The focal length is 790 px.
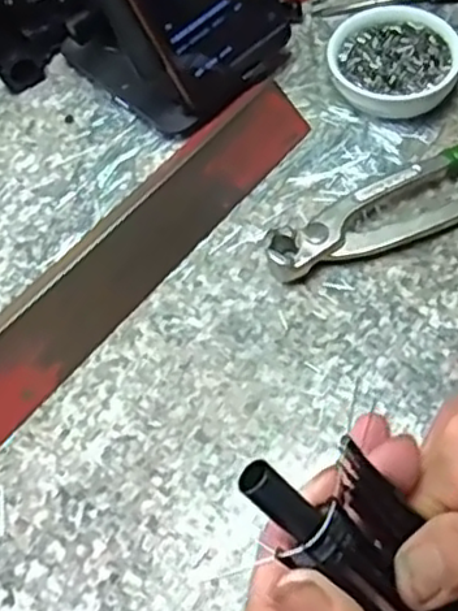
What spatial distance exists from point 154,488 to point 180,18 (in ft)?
0.726

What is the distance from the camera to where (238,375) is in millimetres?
364

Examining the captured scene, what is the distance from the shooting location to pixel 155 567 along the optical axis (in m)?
0.334

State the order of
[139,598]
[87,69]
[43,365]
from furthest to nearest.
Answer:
[87,69] > [43,365] > [139,598]

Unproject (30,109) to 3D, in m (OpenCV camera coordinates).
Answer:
(-0.114, -0.114, 0.462)

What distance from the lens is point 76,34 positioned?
461 mm

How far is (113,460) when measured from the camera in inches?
13.98

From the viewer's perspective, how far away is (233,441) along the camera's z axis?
350 millimetres

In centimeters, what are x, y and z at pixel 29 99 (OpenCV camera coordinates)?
(-11.7, -12.2, 46.8)

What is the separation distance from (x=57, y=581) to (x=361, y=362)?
0.475 ft

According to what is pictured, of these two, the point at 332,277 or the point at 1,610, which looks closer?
the point at 1,610

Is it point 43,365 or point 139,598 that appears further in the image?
point 43,365

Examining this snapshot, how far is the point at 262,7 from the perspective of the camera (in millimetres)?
416

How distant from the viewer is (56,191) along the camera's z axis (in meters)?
0.430

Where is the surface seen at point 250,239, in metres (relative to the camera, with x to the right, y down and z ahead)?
(0.011, -0.033, 0.396)

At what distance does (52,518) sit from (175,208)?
0.465 feet

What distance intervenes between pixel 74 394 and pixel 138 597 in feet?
0.290

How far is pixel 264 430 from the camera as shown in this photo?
35.1 centimetres

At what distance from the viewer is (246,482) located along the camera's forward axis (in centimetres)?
22.2

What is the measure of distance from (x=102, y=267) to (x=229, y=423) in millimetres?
91

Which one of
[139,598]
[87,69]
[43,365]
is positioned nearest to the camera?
[139,598]

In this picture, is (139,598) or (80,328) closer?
(139,598)

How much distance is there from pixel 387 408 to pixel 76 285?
147mm
